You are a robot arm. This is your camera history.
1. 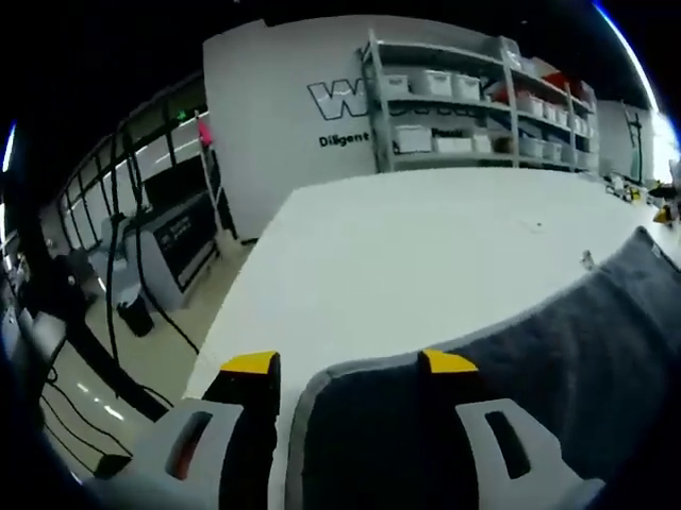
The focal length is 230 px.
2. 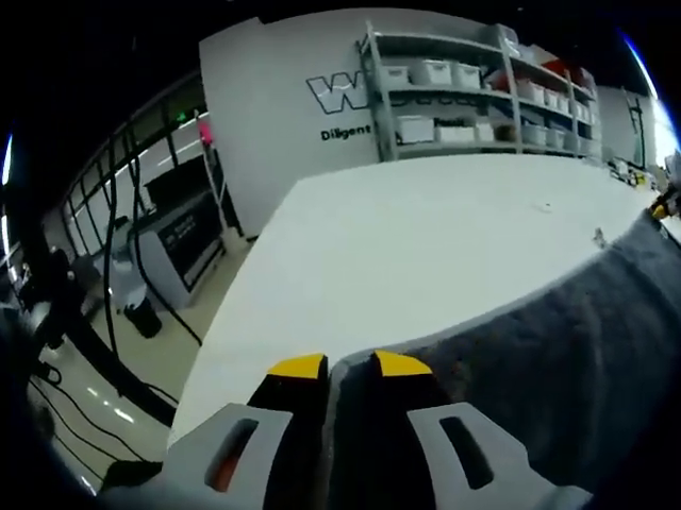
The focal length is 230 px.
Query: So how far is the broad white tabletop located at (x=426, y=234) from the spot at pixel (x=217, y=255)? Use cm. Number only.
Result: 224
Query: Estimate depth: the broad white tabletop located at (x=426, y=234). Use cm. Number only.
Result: 25
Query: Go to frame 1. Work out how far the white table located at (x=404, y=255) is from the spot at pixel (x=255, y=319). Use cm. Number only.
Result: 18
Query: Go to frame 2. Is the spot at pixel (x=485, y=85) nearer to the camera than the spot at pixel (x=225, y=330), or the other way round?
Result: spot at pixel (x=225, y=330)
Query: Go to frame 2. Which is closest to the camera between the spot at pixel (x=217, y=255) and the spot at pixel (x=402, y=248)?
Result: spot at pixel (x=402, y=248)
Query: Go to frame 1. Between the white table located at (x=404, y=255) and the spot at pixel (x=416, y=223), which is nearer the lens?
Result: white table located at (x=404, y=255)
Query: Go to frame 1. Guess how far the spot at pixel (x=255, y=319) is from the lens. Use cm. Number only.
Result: 20
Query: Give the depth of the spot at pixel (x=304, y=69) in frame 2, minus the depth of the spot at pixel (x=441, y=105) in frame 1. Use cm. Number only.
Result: -29
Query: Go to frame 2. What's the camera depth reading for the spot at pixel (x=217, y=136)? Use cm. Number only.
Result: 190
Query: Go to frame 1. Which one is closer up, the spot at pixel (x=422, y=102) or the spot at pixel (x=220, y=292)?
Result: spot at pixel (x=220, y=292)
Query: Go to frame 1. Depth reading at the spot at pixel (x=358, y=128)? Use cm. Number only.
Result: 215
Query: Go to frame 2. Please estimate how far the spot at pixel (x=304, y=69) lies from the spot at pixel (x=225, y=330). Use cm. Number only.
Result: 257
